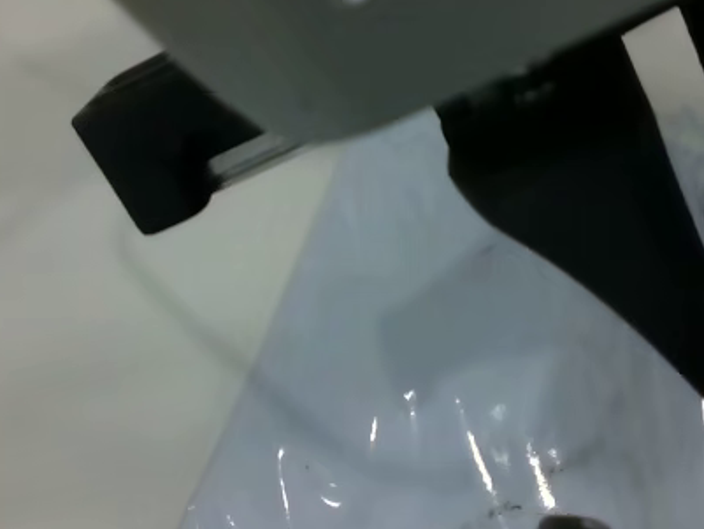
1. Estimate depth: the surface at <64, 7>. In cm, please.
38.7
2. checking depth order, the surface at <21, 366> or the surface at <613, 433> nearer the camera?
surface at <613, 433>
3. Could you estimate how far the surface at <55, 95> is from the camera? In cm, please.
37.4
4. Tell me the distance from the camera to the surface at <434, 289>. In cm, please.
30.8
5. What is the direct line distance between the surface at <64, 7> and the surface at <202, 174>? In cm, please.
25.4
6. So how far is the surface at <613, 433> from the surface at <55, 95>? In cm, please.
22.1
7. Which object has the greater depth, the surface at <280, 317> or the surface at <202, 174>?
surface at <280, 317>
